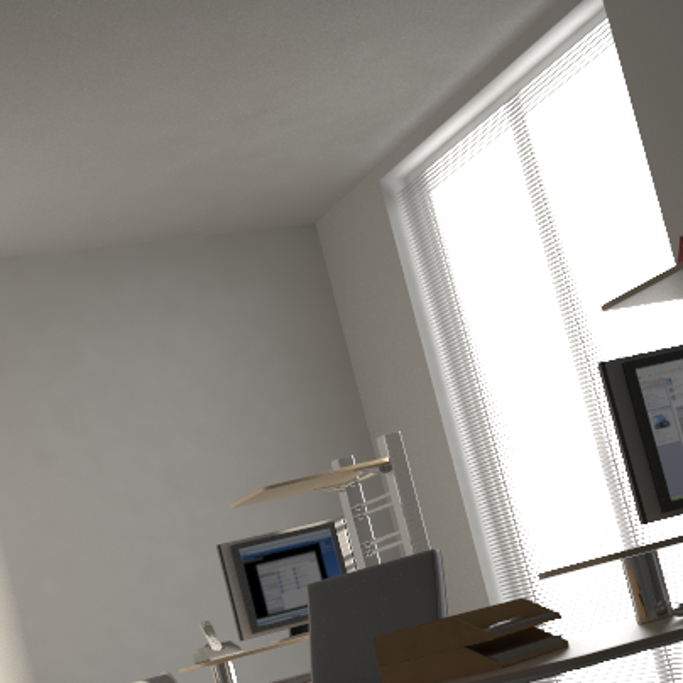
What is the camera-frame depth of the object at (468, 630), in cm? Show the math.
Edges: (380, 661), (558, 612)
True size across the view ≈ 37.2 cm
Size in pixels = √((558 − 380)² + (661 − 612)²) = 185 px
Focal length ≈ 1500 px
Depth = focal length × true size / size in pixels = 1500 × 37.2 / 185 = 301.6 cm
